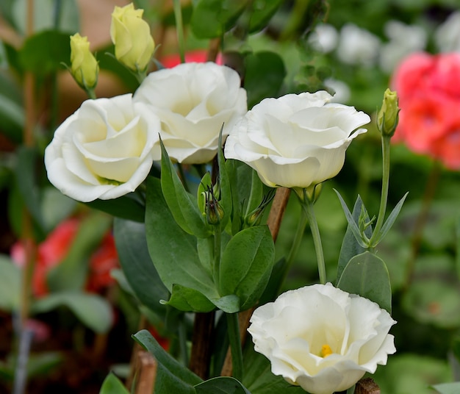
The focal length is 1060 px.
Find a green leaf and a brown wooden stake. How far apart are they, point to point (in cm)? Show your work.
Green leaf: pixel (173, 246), depth ≈ 53.7 cm
Brown wooden stake: pixel (273, 230), depth ≈ 54.6 cm
Offset in the image plane ≈ 5.2 cm
Depth offset = 54.6 - 53.7 = 0.9 cm
Total distance = √(offset in the image plane² + depth offset²) = √(5.2² + 0.9²) = 5.3 cm
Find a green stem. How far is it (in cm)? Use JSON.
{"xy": [383, 190], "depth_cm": 47.7}
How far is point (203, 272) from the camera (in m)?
0.533
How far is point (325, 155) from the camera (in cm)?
46.9
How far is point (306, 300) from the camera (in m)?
0.470
